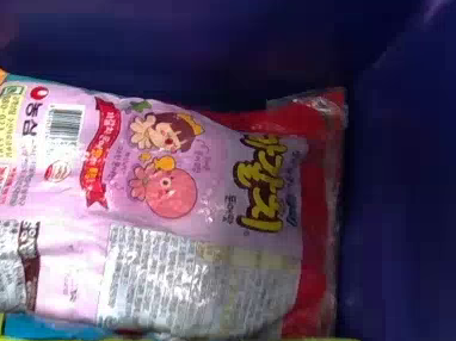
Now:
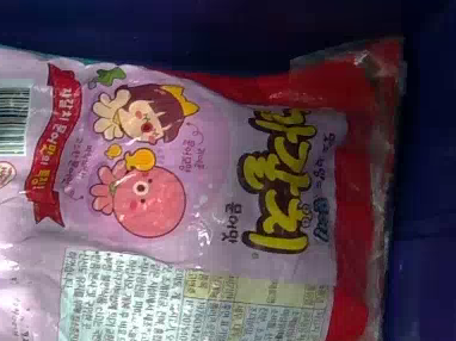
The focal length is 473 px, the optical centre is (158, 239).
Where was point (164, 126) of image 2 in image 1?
[181, 141]
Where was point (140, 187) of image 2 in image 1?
[165, 182]
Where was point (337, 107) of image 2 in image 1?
[300, 134]
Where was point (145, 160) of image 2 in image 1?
[168, 163]
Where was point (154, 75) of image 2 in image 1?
[171, 107]
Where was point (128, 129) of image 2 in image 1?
[155, 142]
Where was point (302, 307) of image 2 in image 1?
[279, 272]
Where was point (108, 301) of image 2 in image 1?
[140, 263]
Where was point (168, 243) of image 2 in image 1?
[185, 222]
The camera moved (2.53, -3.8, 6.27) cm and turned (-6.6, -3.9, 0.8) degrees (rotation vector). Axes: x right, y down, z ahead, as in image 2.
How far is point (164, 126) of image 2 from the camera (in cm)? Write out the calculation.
Match in image 1: (181, 141)
Lens distortion: small
With the camera's turn undone = (181, 141) rotated by (6.6, 3.9, -0.8) degrees = (213, 81)
Disparity in x = 213 − 164 = 49 px
Pixels from centre = 213 − 158 = 55 px
Depth = (focal length × move right − pixels from centre × move ahead) / disparity = (473 × 2.53 − 55 × 6.27) / 49 = (1196.69 − 344.85) / 49 = 851.84 / 49 = 17.4 cm
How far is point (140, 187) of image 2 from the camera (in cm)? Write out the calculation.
Match in image 1: (165, 182)
Lens distortion: small
With the camera's turn undone = (165, 182) rotated by (6.6, 3.9, -0.8) degrees = (197, 125)
Disparity in y = 125 − 187 = -62 px
Pixels from centre = 125 − 239 = -114 px
Depth = (focal length × move down − pixels from centre × move ahead) / disparity = (473 × (-3.8) − (-114) × 6.27) / (-62) = (-1797.4 − (-714.78)) / (-62) = -1082.62 / (-62) = 17.5 cm
